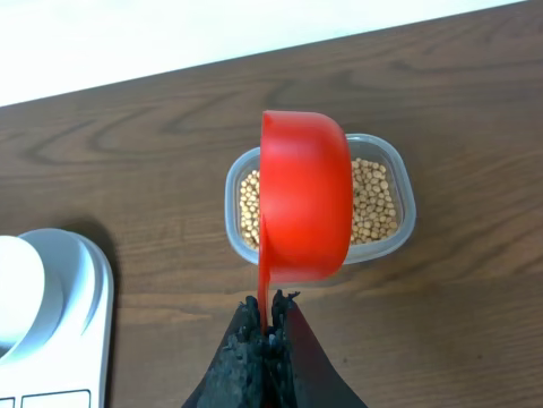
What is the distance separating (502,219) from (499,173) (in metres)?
0.053

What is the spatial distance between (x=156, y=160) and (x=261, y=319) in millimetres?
394

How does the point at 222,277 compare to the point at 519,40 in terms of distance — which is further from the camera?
the point at 519,40

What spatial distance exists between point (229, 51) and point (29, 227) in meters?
0.341

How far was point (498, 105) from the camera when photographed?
429 millimetres

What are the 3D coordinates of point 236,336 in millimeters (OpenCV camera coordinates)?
(-8, 29, 81)

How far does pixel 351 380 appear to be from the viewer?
31.5 cm

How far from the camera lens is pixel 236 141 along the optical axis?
0.447 meters

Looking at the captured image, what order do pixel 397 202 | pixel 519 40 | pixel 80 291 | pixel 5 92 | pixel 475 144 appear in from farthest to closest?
pixel 5 92 → pixel 519 40 → pixel 475 144 → pixel 80 291 → pixel 397 202

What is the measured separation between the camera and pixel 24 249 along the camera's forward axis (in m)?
0.323

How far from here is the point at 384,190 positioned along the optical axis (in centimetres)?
33.9

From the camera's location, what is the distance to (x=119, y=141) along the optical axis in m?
0.470

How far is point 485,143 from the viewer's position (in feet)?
1.338

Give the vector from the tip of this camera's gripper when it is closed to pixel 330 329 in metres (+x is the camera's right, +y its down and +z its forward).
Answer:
(0.058, 0.079, 0.241)

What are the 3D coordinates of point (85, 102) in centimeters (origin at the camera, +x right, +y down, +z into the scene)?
(-26.6, -14.5, 51.1)

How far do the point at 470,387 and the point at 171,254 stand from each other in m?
0.297

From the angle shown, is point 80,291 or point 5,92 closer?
point 80,291

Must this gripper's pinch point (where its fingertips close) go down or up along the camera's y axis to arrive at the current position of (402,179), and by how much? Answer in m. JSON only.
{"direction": "up", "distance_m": 0.055}

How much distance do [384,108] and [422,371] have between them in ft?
0.944

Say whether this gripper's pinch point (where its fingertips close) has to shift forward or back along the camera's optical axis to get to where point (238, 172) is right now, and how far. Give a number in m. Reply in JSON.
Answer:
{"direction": "forward", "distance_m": 0.245}

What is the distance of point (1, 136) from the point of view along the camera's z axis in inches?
19.77

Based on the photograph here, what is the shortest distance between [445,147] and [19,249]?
44.4 cm

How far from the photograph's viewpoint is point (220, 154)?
0.441 meters

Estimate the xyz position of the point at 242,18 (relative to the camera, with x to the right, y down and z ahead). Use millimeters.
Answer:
(-37, -235, 461)

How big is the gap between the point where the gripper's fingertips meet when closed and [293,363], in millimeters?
30

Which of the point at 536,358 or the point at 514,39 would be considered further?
the point at 514,39

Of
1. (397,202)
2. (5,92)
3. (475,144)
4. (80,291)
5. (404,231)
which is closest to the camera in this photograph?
(404,231)
